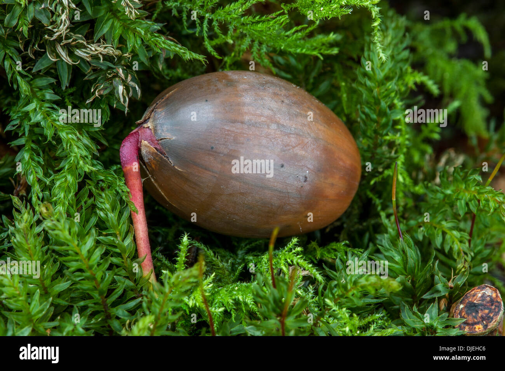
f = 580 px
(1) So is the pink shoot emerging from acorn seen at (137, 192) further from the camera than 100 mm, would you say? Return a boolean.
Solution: false
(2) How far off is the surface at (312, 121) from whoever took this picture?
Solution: approximately 72 mm
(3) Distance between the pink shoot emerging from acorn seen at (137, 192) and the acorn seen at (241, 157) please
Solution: approximately 13 mm
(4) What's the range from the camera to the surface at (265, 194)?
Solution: approximately 70 mm
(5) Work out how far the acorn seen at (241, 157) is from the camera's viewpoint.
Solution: approximately 68 mm
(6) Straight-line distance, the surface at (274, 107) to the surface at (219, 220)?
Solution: approximately 15 mm
